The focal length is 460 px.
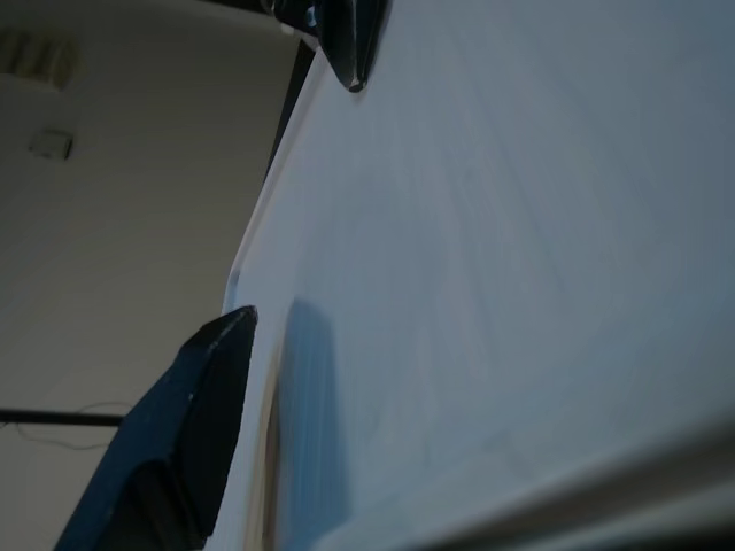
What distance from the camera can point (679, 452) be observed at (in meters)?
0.059

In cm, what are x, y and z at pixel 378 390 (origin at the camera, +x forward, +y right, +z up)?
(8.4, 0.2, -2.1)

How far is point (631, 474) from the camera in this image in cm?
6.3

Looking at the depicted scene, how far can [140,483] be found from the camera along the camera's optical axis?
0.066m

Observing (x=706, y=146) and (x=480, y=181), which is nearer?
(x=706, y=146)

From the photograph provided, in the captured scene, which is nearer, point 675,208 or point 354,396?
point 675,208

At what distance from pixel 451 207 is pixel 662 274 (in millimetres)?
33

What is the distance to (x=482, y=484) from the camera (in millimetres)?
76

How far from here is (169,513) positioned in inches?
2.77

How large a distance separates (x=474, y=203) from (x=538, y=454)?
4.0cm

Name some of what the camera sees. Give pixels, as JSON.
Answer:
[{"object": "white lid", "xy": [518, 229]}]

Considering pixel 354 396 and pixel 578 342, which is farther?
pixel 354 396

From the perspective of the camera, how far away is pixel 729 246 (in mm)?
47

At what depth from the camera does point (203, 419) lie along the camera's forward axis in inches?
3.00

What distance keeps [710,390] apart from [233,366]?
7.5 centimetres

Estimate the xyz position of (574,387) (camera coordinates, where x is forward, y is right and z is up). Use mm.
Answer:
(64, 29, -15)

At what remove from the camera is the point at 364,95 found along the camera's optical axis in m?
0.143

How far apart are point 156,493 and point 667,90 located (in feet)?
0.306
